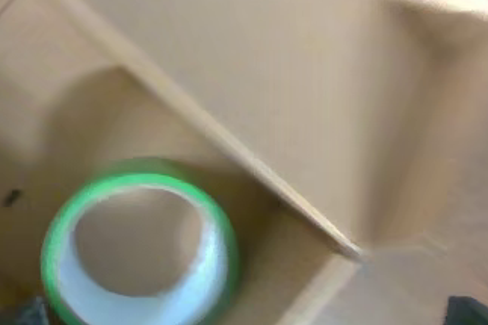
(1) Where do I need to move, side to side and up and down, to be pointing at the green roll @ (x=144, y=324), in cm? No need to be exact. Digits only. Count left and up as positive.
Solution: (5, -12)
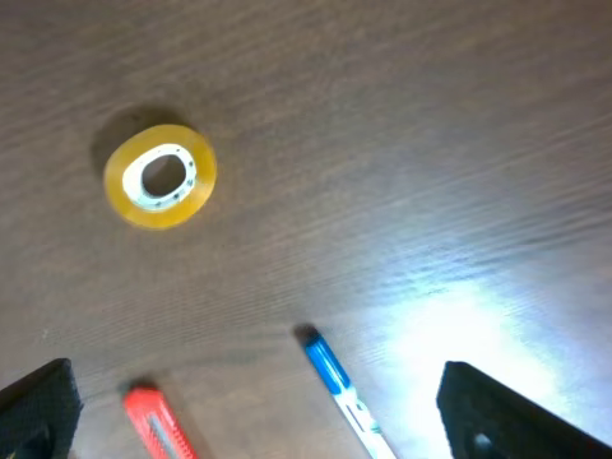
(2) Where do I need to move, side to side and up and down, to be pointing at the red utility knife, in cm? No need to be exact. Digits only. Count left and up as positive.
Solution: (7, -14)
